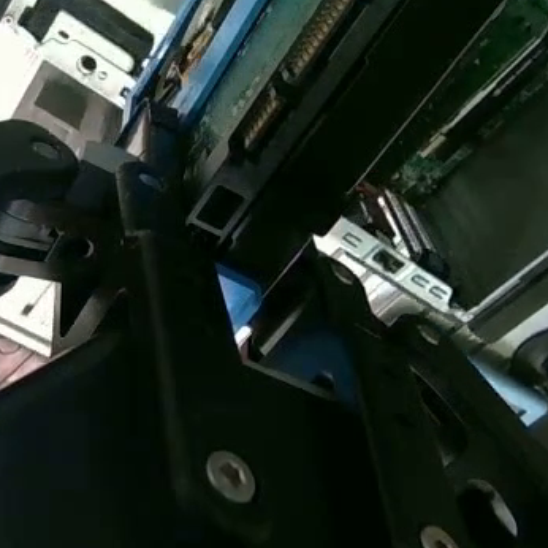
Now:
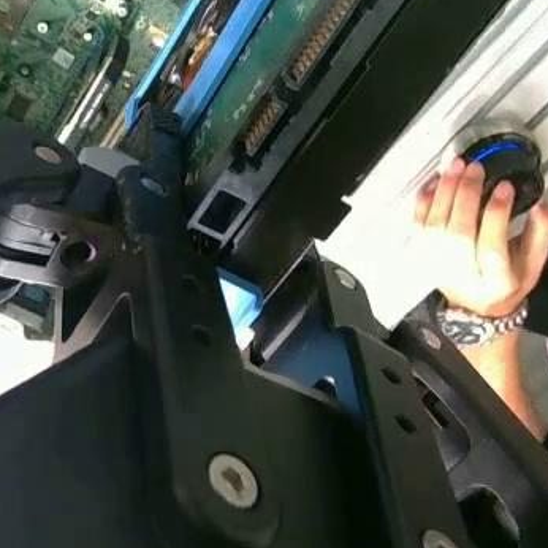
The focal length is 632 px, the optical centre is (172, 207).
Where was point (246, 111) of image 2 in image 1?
moved
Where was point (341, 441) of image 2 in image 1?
on the gripper
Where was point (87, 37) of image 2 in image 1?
hidden
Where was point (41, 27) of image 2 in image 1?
out of view
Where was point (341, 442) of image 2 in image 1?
on the gripper
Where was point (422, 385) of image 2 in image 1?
on the gripper
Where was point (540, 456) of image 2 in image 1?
on the gripper
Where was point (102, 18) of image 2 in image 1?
out of view
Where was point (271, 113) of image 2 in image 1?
moved
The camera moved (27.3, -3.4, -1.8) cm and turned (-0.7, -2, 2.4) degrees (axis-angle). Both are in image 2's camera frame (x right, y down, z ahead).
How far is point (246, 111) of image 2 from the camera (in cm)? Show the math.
In image 1: it moved, so can't triangulate
Estimated depth ≈ 11.8 cm
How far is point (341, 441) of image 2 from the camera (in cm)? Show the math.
In image 1: it moves with the camera, so can't triangulate
Estimated depth ≈ 8.4 cm
